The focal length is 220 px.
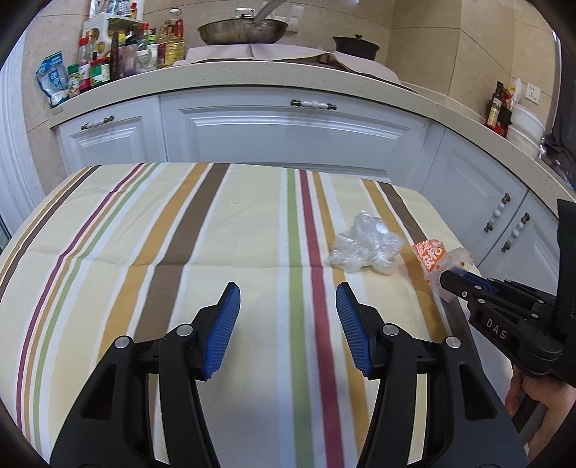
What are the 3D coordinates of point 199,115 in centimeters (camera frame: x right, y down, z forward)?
(-22.4, -29.3, 46.5)

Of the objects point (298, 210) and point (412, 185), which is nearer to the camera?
point (298, 210)

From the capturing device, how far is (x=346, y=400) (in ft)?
0.388

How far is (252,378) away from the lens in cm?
12.7

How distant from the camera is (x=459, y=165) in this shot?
481 millimetres

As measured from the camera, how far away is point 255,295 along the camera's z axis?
7.02 inches

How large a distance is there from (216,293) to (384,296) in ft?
0.495

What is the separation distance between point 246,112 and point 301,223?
0.385 m

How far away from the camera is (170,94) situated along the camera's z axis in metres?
0.404

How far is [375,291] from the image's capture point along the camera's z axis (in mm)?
193

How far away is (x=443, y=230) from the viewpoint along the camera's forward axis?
285 mm

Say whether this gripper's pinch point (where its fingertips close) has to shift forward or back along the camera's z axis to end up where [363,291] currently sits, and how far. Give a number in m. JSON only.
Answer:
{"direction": "forward", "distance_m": 0.062}

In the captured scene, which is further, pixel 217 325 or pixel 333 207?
pixel 333 207

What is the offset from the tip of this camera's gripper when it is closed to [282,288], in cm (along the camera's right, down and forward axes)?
(-0.5, 1.3, 5.6)

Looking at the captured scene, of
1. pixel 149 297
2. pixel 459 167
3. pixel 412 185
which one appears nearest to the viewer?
pixel 149 297

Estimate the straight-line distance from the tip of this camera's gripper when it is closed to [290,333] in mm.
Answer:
49

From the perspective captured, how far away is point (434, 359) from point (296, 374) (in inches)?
3.98

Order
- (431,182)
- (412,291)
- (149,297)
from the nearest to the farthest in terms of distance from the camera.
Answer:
(149,297)
(412,291)
(431,182)

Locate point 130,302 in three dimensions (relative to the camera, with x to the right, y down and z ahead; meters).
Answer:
(-0.139, 0.062, 0.151)

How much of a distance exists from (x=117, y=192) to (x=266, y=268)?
27.6cm

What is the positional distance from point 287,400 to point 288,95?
1.853 ft

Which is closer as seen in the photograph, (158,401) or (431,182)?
(158,401)

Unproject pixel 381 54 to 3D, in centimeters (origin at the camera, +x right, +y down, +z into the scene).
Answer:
(48.5, -93.3, 80.7)

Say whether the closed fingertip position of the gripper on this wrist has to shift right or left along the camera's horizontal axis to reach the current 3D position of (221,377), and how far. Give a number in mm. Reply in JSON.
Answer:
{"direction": "left", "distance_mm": 47}

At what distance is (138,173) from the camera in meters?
0.315

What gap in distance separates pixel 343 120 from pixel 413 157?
0.300 metres

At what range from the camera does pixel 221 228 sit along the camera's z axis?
0.770ft
